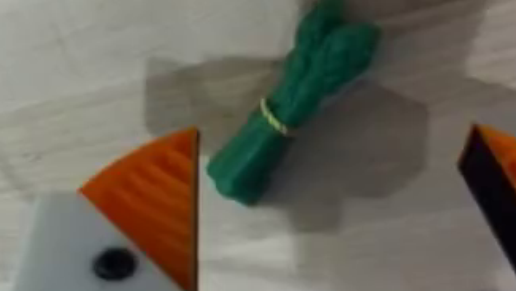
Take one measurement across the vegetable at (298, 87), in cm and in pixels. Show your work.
True size ≈ 9.1 cm
Opposite edges: (215, 187), (353, 21)
Size in pixels = √((353 − 215)² + (187 − 21)²) = 216 px
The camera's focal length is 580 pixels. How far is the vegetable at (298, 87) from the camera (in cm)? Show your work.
Distance from the camera = focal length × true size / size in pixels = 580 × 9.1 / 216 = 24.4 cm
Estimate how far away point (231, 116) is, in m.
0.269
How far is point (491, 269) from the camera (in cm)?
26.9
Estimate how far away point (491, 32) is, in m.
0.237
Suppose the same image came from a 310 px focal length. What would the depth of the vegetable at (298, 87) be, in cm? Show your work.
Distance from the camera = focal length × true size / size in pixels = 310 × 9.1 / 216 = 13.1 cm
